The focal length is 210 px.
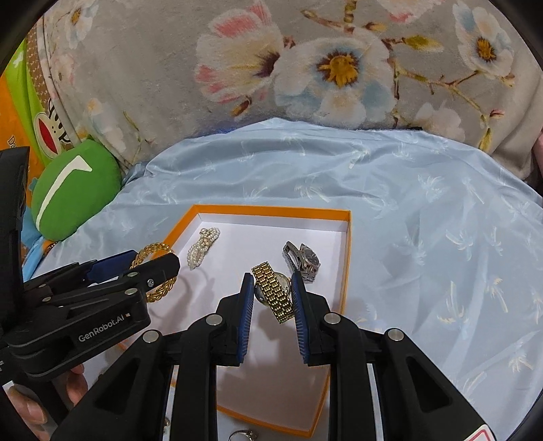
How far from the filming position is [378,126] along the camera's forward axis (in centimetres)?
33.6

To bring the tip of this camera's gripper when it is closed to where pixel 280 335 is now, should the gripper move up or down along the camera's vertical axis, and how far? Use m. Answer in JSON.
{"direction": "down", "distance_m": 0.054}

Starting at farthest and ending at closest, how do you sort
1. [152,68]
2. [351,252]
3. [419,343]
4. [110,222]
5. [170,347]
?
[110,222] > [152,68] > [351,252] > [419,343] > [170,347]

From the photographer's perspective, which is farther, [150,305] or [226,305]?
[150,305]

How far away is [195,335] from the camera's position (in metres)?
0.07

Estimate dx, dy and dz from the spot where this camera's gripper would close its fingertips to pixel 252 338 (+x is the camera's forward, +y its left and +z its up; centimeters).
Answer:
(3.3, 1.9, -5.8)

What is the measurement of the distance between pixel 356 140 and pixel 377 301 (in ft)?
0.75

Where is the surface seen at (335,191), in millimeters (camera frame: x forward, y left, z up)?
(276, -85, 50)

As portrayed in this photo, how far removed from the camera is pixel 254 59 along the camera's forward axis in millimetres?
270

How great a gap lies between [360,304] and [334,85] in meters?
0.33

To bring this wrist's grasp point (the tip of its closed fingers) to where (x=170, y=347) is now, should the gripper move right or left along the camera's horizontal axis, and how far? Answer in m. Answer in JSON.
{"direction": "left", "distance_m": 0.041}

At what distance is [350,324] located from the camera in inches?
2.95

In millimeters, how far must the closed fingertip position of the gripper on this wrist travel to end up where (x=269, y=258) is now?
95

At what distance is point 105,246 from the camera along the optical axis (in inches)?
11.97

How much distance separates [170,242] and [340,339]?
0.763 ft

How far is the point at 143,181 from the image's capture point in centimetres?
41.0

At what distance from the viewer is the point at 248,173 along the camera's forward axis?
32.1 cm

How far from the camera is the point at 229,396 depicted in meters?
0.12

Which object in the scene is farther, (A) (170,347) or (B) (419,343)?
(B) (419,343)

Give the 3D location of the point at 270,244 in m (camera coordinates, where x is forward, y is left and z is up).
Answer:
(0.240, 0.002, -0.018)

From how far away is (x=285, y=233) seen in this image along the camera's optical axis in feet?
0.81

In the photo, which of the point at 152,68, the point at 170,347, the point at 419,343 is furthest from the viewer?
the point at 152,68

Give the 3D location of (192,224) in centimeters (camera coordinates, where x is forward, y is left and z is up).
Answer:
(27.7, 11.1, 0.5)

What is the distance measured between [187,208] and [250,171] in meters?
0.12

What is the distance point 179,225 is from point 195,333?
21.2 centimetres

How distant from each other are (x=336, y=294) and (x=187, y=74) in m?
0.43

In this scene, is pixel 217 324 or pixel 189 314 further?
pixel 189 314
